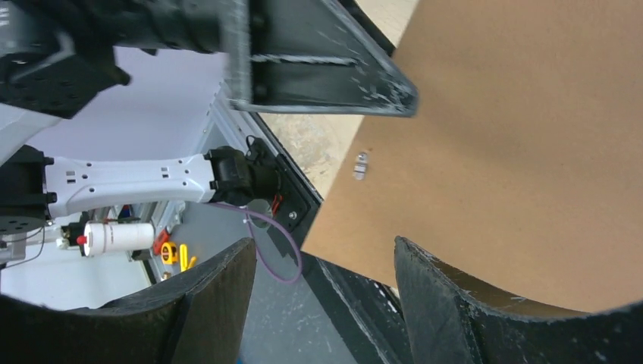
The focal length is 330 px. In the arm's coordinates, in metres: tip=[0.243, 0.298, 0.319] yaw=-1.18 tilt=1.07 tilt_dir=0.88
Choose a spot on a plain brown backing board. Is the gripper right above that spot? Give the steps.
Plain brown backing board: pixel (537, 172)
Where the gripper would land: (490, 224)
Error right in the image ≈ 0.046 m
Error up in the image ≈ 0.054 m
Image right, in the arm's axes = (cos(yaw), sin(yaw)) = (cos(-1.18), sin(-1.18)) = (0.381, -0.925)
Image up, in the arm's axes = (-sin(yaw), cos(yaw)) = (0.925, 0.381)
Move = error right × image right + error up × image up = 0.046 × (0.381, -0.925) + 0.054 × (0.925, 0.381) = (0.067, -0.022) m
Goal = tip + move = (0.243, 0.298) + (0.067, -0.022) = (0.310, 0.276) m
Distance to move = √(0.067² + (-0.022)²) = 0.071 m
Lined up (within 0.02 m)? 0.071 ≥ 0.02, so no
